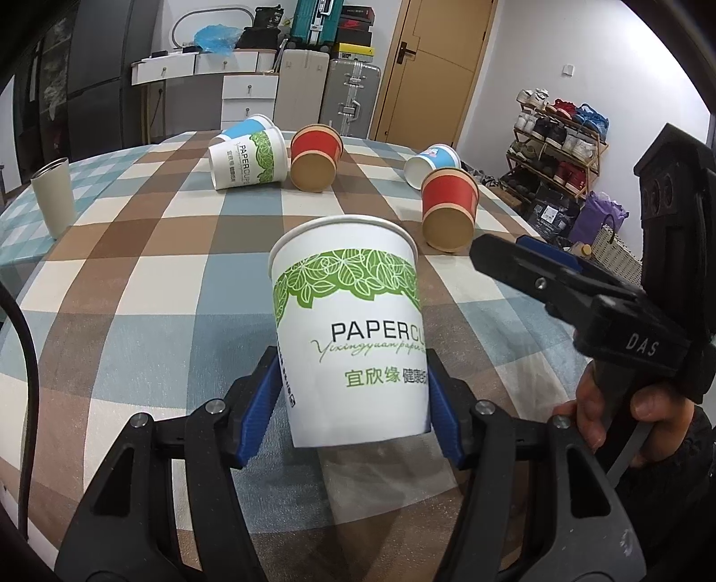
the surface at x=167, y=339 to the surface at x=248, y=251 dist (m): 0.109
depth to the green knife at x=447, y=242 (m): no green knife in view
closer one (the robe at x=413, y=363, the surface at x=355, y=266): not in frame
